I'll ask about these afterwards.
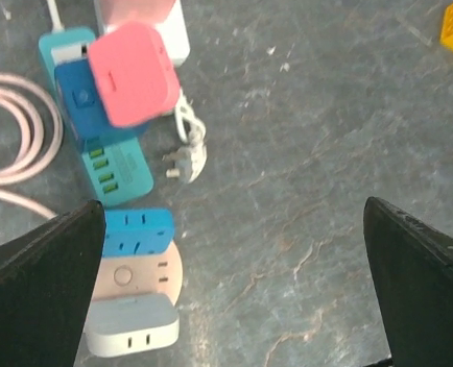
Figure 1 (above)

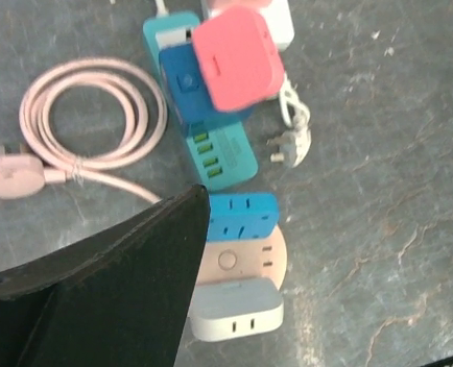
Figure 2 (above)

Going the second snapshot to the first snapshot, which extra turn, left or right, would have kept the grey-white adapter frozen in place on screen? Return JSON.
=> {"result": "left"}
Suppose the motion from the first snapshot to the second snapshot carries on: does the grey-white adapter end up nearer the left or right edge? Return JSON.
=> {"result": "right"}
